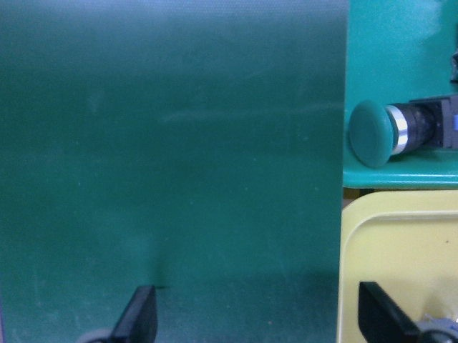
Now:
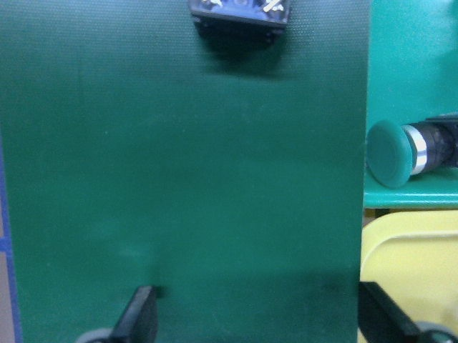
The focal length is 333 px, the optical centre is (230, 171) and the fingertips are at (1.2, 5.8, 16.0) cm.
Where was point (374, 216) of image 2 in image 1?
[357, 197]
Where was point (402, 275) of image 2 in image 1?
[385, 257]
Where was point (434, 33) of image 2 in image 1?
[418, 15]
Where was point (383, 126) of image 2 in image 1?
[366, 106]
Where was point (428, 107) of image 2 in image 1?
[411, 88]
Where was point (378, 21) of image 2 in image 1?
[361, 5]
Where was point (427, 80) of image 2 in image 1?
[410, 62]
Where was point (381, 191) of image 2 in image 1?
[363, 171]
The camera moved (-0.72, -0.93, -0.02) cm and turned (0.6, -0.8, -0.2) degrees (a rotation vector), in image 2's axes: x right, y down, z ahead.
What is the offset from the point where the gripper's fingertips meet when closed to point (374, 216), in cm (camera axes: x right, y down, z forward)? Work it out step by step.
In image 1: (357, 197)
Lens distortion: small
Without the rotation = (357, 197) rotated by (-0.6, 0.8, 0.2) degrees = (362, 201)
Shift in y = 201 - 216 = -15 px
Pixels from centre = 201 - 171 = 30 px
Depth = (focal length · move down - pixels from centre · move ahead) / shift = (333 · (-0.93) - 30 · (-0.02)) / (-15) = (-309.69 - (-0.6)) / (-15) = -309.09 / (-15) = 20.6 cm
Right of the camera = (x - centre x) · depth / focal length = (374 - 230) · 20.6 / 333 = 8.9 cm
Down from the camera = (y - centre y) · depth / focal length = (216 - 171) · 20.6 / 333 = 2.8 cm
From the fingertips = (right, down, depth) - fingertips = (8.9, 2.8, 20.6) - (1.2, 5.8, 16.0) = (7.7, -3.0, 4.6) cm
If I closed now, would that point be between the fingertips? no
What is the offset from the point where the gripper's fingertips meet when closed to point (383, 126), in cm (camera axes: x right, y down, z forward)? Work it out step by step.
In image 1: (366, 106)
Lens distortion: small
Without the rotation = (366, 106) rotated by (-0.6, 0.8, 0.2) degrees = (371, 110)
Shift in y = 110 - 126 = -16 px
Pixels from centre = 110 - 171 = -61 px
Depth = (focal length · move down - pixels from centre · move ahead) / shift = (333 · (-0.93) - (-61) · (-0.02)) / (-16) = (-309.69 - 1.22) / (-16) = -310.91 / (-16) = 19.4 cm
Right of the camera = (x - centre x) · depth / focal length = (383 - 230) · 19.4 / 333 = 8.9 cm
Down from the camera = (y - centre y) · depth / focal length = (126 - 171) · 19.4 / 333 = -2.6 cm
From the fingertips = (right, down, depth) - fingertips = (8.9, -2.6, 19.4) - (1.2, 5.8, 16.0) = (7.7, -8.4, 3.4) cm
If I closed now, would that point be between the fingertips? no
